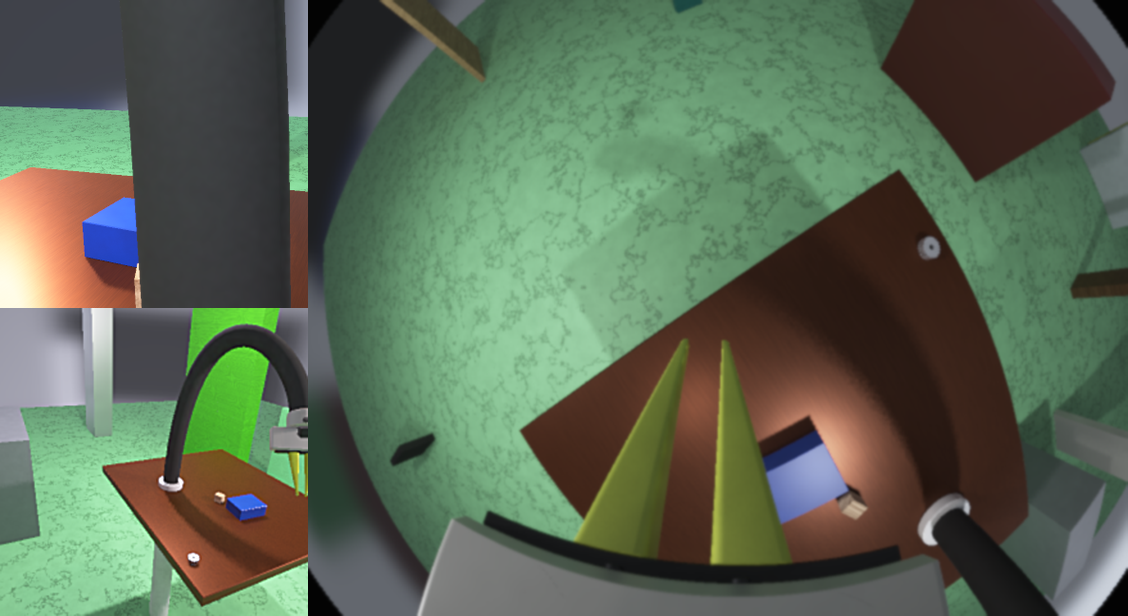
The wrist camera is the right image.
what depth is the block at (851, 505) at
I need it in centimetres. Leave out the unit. 28.7
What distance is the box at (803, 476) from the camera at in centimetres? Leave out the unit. 28.2
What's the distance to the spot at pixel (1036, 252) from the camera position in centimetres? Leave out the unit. 87.4
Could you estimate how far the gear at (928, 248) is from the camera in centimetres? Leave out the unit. 29.5
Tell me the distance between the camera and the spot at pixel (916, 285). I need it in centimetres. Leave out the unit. 30.9
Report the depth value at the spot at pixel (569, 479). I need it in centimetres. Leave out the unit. 34.5
